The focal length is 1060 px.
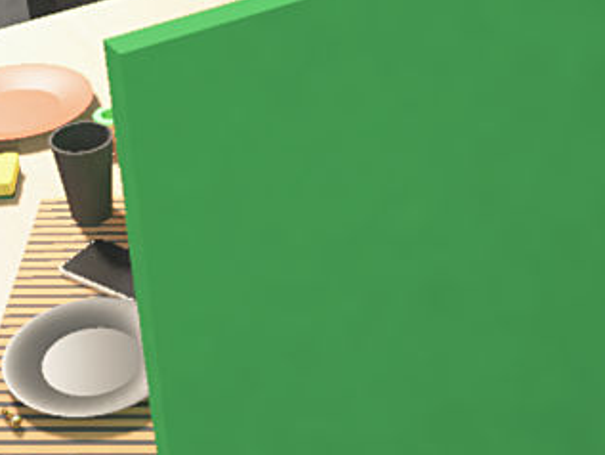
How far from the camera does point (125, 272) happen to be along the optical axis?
3.822 ft

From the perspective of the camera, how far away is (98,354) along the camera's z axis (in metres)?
1.060

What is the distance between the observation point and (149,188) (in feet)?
1.770

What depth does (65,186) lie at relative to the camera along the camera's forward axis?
1.226 metres

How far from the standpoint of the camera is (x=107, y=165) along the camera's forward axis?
1.219m

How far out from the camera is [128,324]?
109.2 centimetres

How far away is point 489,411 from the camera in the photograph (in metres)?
0.832

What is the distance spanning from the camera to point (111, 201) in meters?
1.257

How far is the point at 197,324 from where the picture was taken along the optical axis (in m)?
0.606
